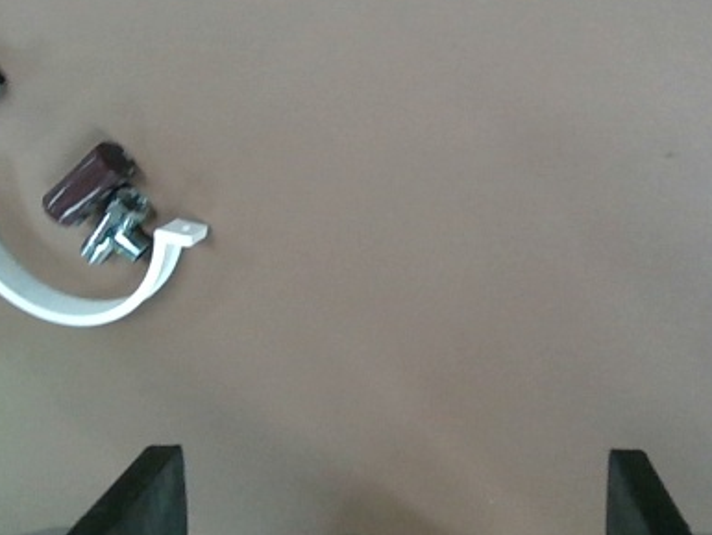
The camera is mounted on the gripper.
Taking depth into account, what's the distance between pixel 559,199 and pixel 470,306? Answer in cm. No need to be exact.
10 centimeters
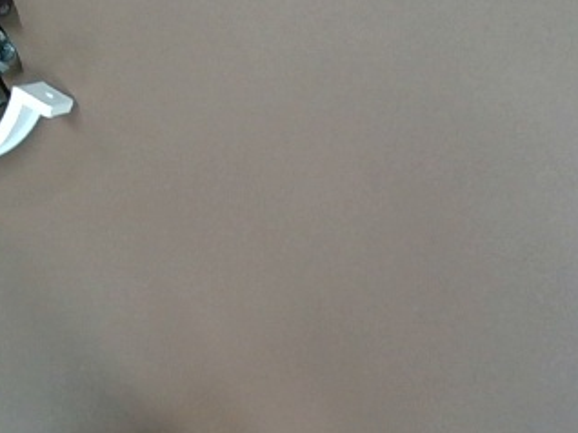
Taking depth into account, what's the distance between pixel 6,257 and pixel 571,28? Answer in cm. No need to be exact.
38 centimeters
